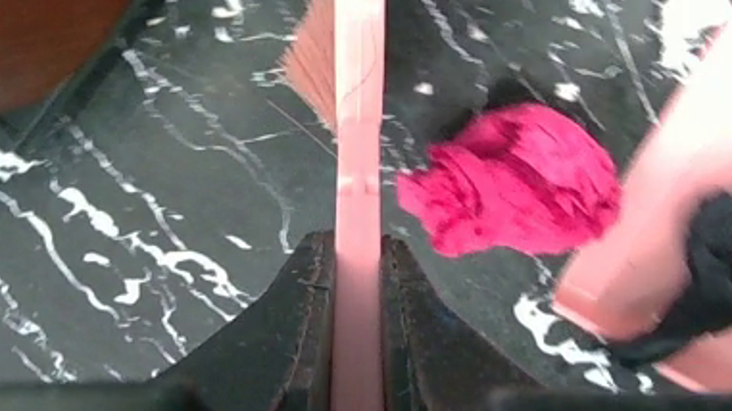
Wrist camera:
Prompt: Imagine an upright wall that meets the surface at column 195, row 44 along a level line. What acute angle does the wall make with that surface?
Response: 90 degrees

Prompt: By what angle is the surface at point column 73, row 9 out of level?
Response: 82 degrees

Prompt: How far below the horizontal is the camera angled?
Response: 61 degrees

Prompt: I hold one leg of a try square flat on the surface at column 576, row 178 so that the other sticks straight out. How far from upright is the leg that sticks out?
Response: 24 degrees

